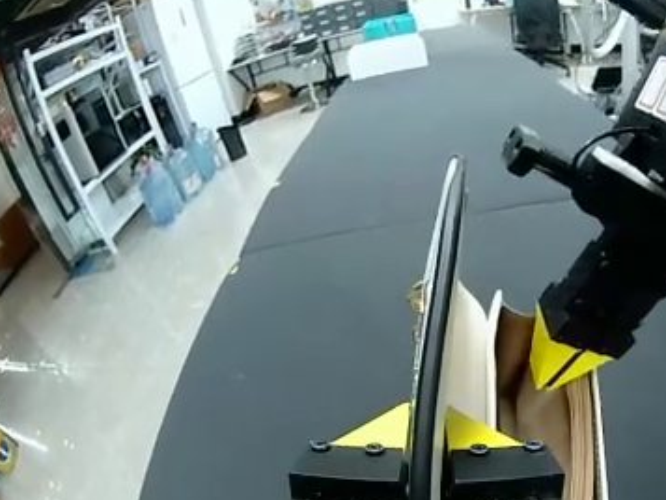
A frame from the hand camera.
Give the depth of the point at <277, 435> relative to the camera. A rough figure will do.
Roughly 34 centimetres.
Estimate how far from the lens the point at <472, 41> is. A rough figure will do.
Roughly 167 centimetres.
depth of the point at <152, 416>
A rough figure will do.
Roughly 155 centimetres.
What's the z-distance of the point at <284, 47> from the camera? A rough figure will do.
Roughly 502 centimetres.
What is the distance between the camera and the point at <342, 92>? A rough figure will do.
Roughly 136 centimetres.
